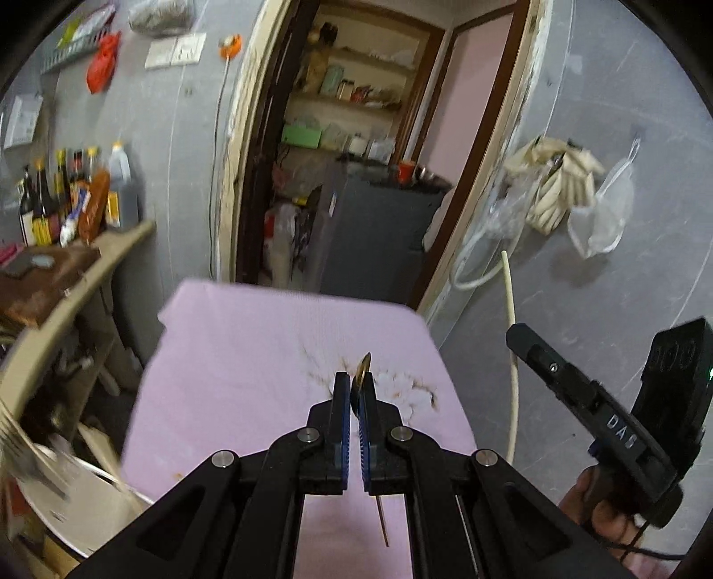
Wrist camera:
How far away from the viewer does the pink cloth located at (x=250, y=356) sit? Around 15.3 inches.
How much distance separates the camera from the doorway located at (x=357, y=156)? I'd estimate 64.7 inches.
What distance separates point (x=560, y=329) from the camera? Roughly 21.1 inches.
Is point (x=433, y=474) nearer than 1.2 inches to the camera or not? No.
